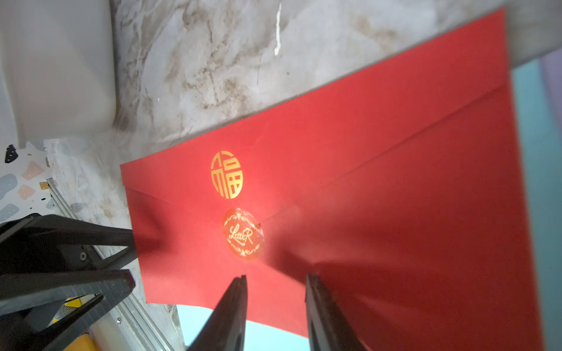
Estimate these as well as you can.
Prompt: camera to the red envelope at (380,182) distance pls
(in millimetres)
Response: Looks like 70 mm.

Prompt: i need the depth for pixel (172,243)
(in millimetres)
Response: Maybe 155 mm.

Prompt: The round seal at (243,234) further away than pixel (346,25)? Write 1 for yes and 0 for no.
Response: 1

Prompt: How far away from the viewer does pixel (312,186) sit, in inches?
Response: It's 3.4 in away.

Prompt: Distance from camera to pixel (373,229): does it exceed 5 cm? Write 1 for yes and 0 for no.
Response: 1

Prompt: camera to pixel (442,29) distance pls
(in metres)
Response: Roughly 0.058 m.

